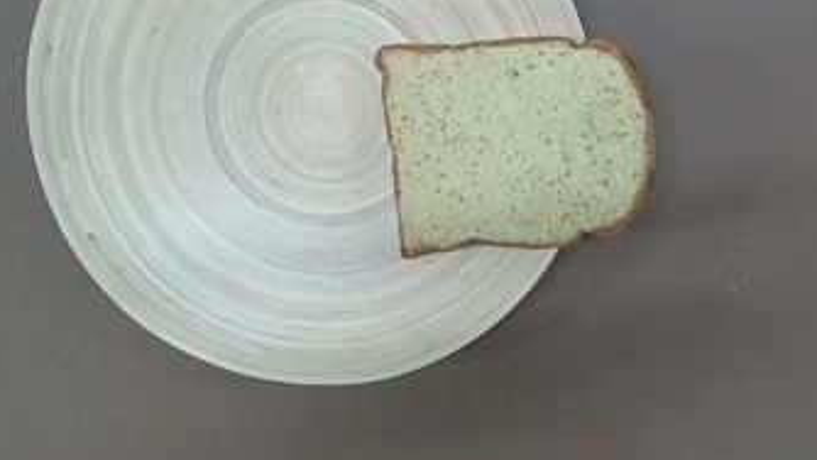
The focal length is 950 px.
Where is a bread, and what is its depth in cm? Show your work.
Position in the image: (519, 135)
Edge pixels: (391, 152), (652, 132)
Apparent size = √((652 − 391)² + (152 − 132)²) = 262 px
Real size ≈ 14.2 cm
Depth = focal length × real size ÷ apparent size = 950 × 14.2 ÷ 262 = 51.5 cm
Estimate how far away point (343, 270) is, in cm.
53.9
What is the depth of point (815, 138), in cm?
54.8
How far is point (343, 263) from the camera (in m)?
0.54
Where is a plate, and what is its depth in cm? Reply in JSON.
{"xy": [221, 3], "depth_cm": 51.3}
